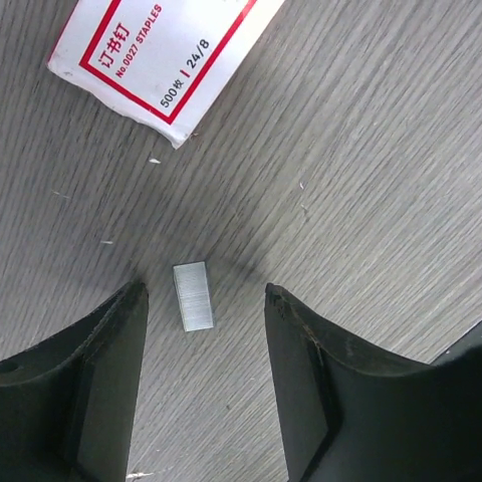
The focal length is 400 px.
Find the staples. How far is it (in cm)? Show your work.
Pixel: (195, 294)
Edge pixels: (178, 299), (209, 294)
Size in the image = √((209 - 178)² + (299 - 294)²) = 31 px
Physical size ≈ 1.2 cm
Depth = focal length · physical size / size in the image = 400 · 1.2 / 31 = 15.5 cm
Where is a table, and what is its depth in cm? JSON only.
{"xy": [393, 152], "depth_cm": 13.1}
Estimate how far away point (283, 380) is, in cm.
11.1
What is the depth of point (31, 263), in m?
0.14
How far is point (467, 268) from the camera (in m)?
0.17
